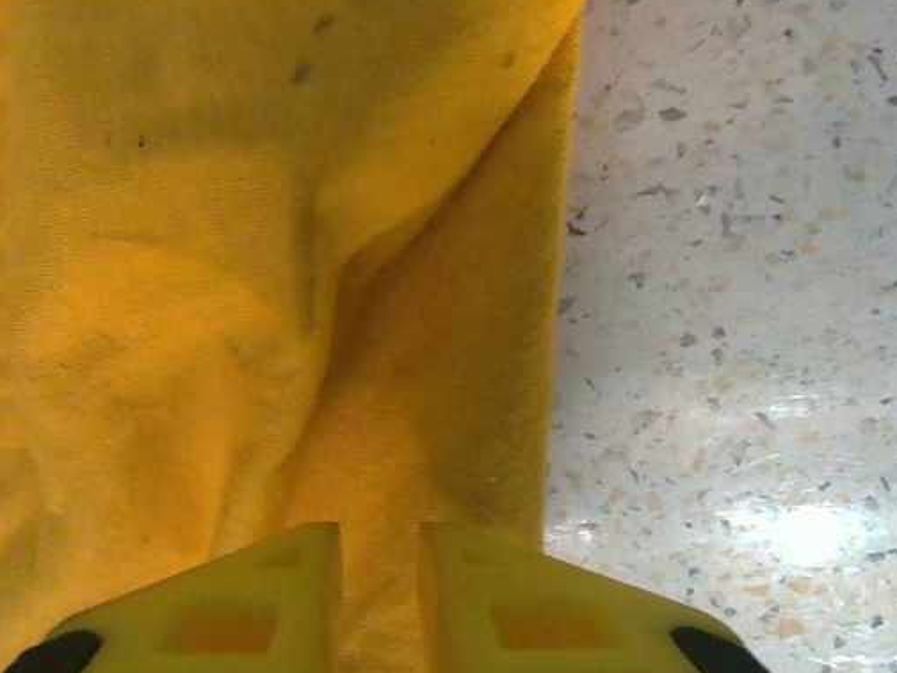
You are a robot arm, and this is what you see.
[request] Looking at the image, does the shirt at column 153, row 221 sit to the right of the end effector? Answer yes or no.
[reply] No
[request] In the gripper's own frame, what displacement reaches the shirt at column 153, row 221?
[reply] Left 0.036 m, up 0.034 m, forward 0.037 m
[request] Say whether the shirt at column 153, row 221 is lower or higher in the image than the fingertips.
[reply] Higher
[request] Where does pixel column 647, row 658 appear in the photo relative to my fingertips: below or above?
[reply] Below
